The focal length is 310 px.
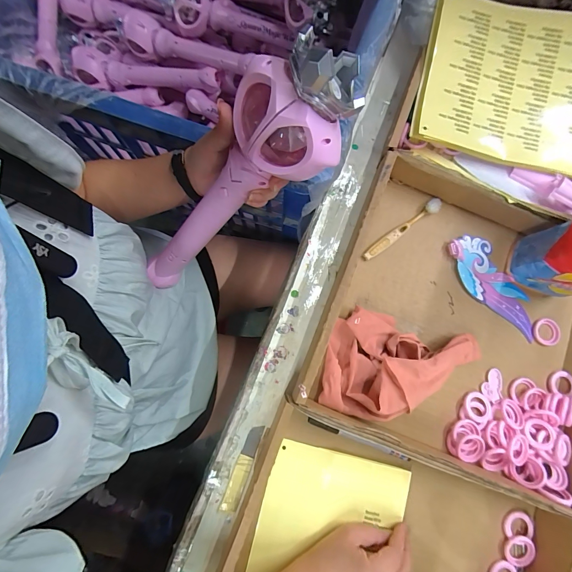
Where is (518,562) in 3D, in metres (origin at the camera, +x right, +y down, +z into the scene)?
(0.290, 0.346, 0.392)

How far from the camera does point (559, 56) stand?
42.8 cm

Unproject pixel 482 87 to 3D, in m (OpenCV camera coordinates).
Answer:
(0.266, -0.269, 0.425)

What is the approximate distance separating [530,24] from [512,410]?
0.52 metres

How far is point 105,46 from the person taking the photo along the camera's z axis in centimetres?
74.4

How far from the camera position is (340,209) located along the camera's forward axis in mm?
452

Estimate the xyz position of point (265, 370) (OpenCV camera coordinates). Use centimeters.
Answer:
(-2.7, 11.1, 41.3)

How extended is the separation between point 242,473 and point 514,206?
49.4 cm

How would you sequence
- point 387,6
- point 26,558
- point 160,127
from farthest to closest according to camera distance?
point 387,6, point 160,127, point 26,558

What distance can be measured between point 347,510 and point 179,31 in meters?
0.94

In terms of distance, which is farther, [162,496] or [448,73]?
[162,496]

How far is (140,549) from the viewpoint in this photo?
2.646 feet

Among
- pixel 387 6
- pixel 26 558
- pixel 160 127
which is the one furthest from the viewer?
pixel 387 6

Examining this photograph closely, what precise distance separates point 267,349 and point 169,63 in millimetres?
699

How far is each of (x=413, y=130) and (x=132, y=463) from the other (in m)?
1.21

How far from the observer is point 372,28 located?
432 millimetres

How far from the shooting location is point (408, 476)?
393mm

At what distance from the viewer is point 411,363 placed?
1.218ft

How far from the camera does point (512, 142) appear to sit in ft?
1.41

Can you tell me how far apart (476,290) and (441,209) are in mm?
128

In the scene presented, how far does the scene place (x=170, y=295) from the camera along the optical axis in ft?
1.50

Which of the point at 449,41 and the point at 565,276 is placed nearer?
the point at 565,276

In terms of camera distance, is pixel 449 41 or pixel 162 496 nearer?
pixel 449 41
